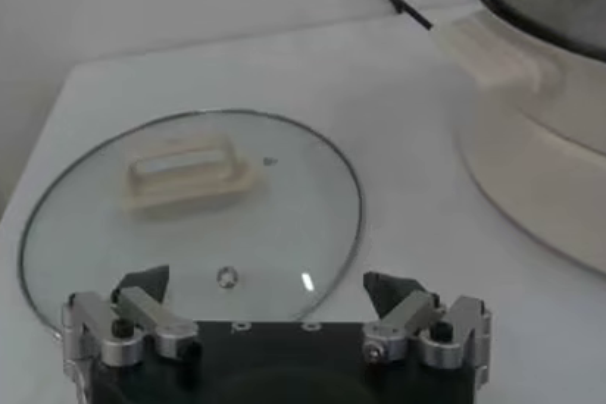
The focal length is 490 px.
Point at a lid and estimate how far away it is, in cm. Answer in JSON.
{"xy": [218, 194], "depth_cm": 40.7}
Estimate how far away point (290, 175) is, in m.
0.42
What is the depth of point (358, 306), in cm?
31.3
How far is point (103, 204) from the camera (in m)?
0.41
